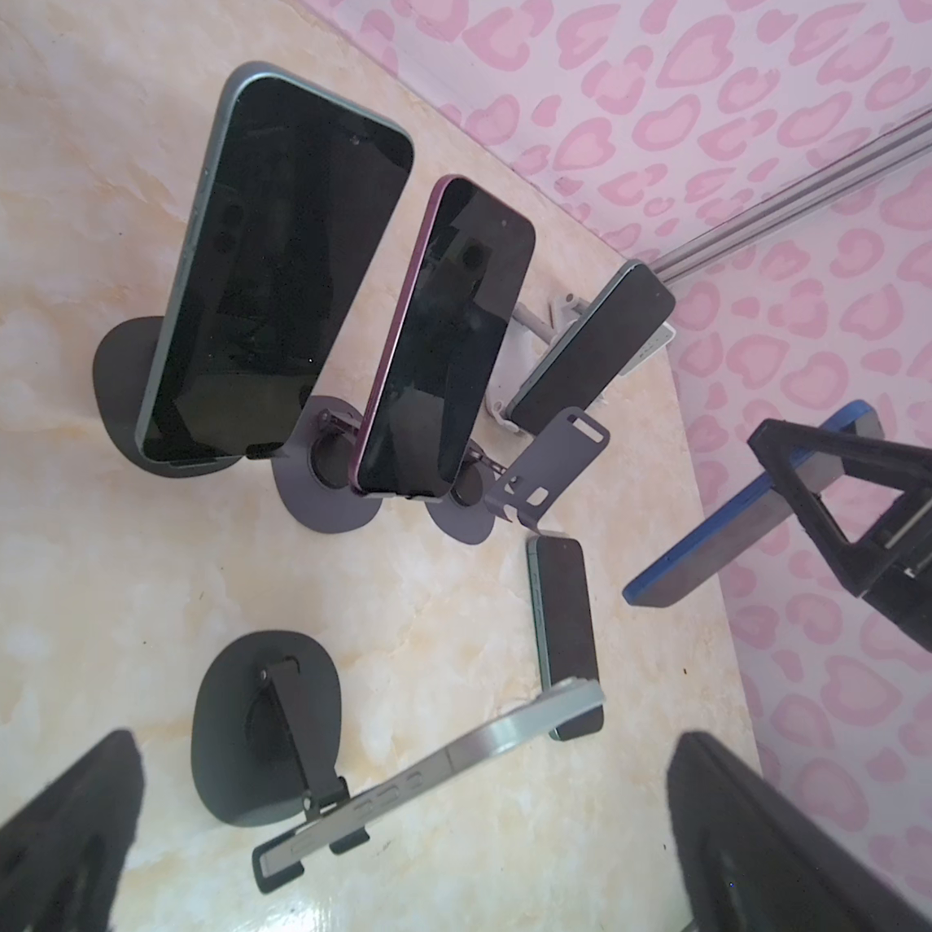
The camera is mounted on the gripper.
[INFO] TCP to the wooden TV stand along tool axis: not in view
